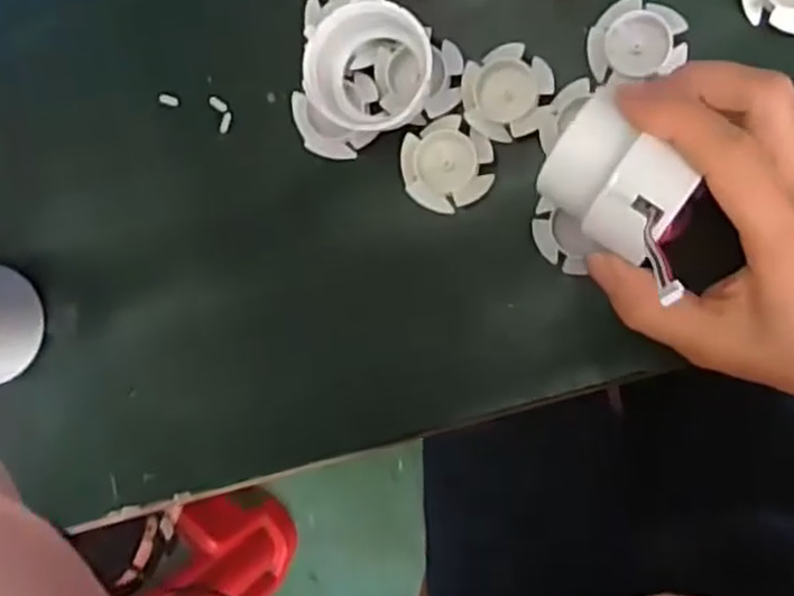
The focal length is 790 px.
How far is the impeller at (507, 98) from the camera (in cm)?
34.9
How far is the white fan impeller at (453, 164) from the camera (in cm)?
35.1
